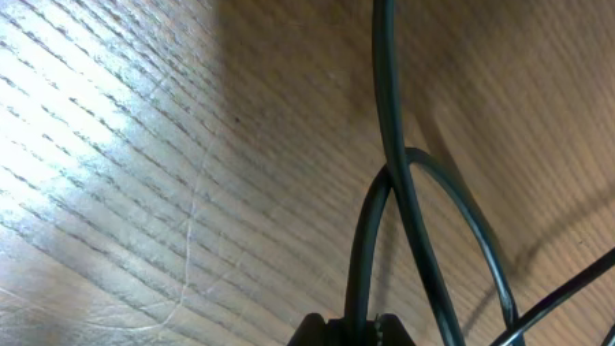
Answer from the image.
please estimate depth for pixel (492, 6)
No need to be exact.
About 0.12 m.
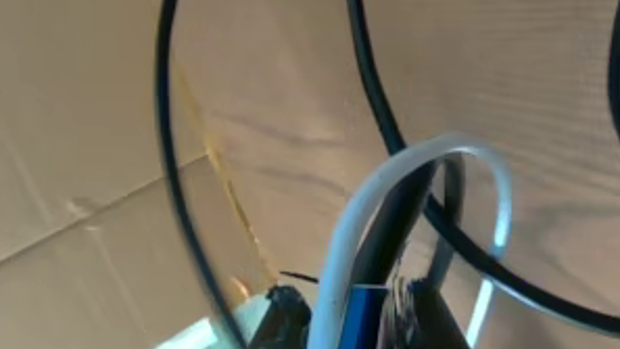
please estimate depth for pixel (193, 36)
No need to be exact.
About 0.75 m.
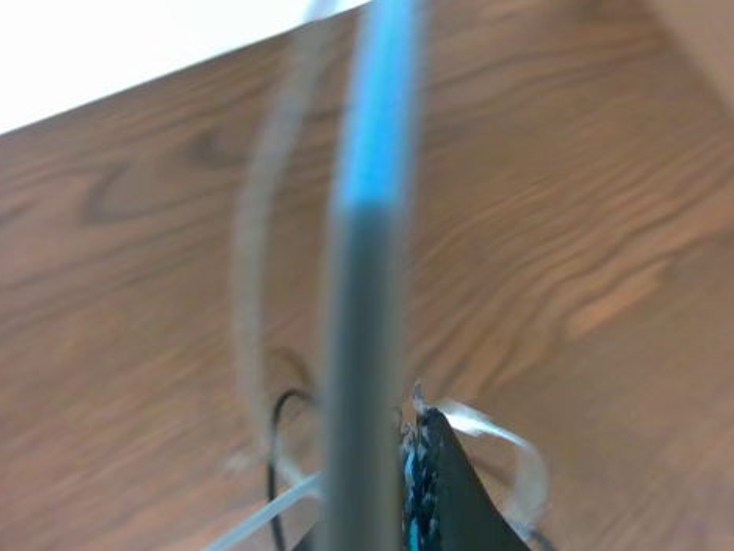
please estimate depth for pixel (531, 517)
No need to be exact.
About 0.35 m.
